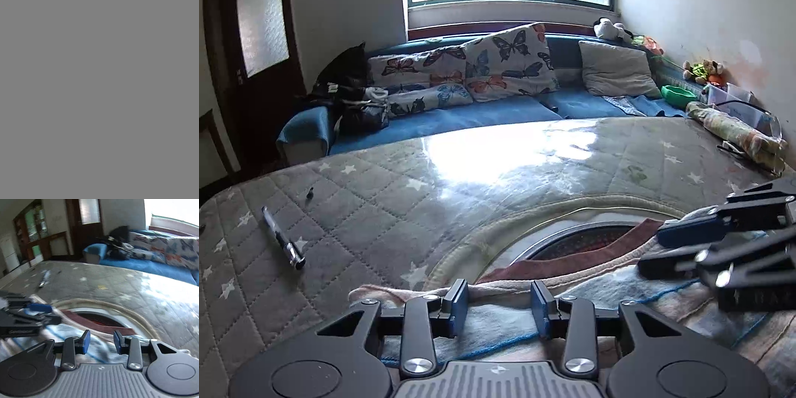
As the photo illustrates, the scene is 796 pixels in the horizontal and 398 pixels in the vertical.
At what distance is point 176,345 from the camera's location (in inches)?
5.50

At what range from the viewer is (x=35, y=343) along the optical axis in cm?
16.0

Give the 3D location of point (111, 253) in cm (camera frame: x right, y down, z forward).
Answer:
(14.7, -56.9, 135.0)

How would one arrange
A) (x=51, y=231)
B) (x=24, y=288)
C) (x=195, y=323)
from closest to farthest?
(x=195, y=323), (x=24, y=288), (x=51, y=231)

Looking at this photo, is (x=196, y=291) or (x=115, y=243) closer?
(x=196, y=291)

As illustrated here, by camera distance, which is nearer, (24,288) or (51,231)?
(24,288)

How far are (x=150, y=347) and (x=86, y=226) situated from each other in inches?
103.76

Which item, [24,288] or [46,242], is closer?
[24,288]

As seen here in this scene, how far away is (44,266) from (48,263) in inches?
1.49

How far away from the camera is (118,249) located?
1277 millimetres

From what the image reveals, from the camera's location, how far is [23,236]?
3.21 meters

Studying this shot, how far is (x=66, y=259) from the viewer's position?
268.1 centimetres

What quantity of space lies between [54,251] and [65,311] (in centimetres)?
306.6

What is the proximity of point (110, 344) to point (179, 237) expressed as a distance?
167.2 centimetres

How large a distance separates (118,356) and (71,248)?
2.74m

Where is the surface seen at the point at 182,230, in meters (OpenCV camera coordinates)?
(1.559, -1.337, 1.449)

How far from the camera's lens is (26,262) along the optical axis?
361.7cm

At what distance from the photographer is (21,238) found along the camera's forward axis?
3.30 m

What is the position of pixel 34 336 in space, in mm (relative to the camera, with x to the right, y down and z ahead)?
(-92, 51, 134)

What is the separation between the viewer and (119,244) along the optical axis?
1300mm

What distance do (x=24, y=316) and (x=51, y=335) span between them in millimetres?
56

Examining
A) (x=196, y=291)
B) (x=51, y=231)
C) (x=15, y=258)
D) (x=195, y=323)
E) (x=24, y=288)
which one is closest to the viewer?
(x=195, y=323)

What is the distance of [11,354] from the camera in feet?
0.48
